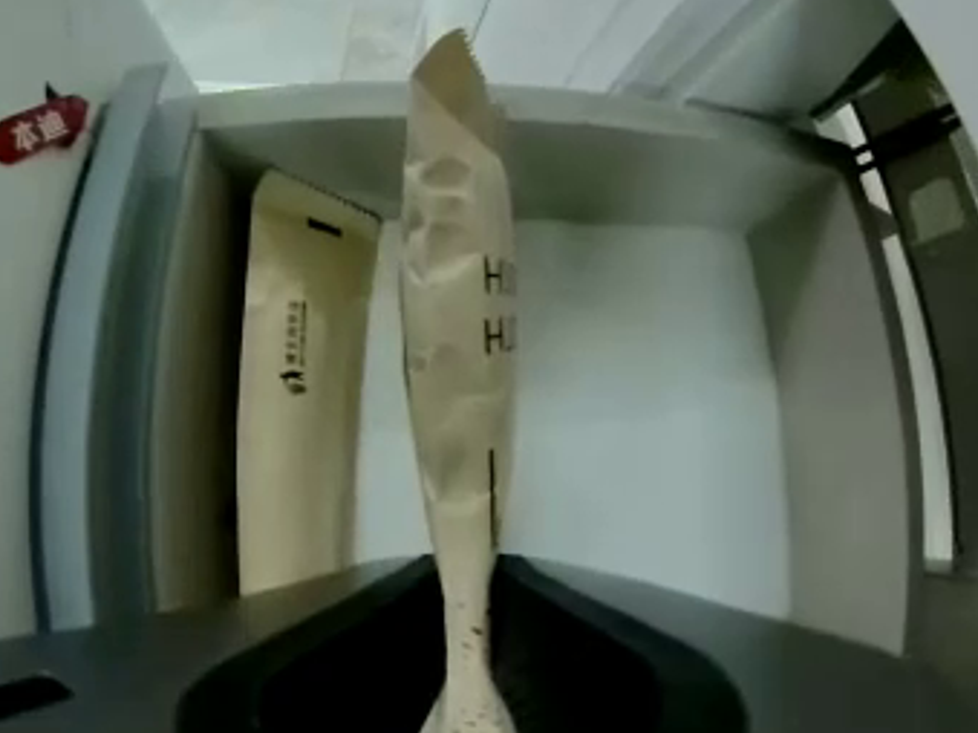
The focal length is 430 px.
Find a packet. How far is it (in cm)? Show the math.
Position in the image: (457, 313)
Endpoints: (414, 448), (509, 446)
Size in pixels = √((509 - 414)² + (448 - 446)²) = 95 px
Physical size ≈ 2.3 cm
Distance = focal length × physical size / size in pixels = 430 × 2.3 / 95 = 10.4 cm
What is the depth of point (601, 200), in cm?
15.7
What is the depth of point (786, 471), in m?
0.151
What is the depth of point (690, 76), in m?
0.125
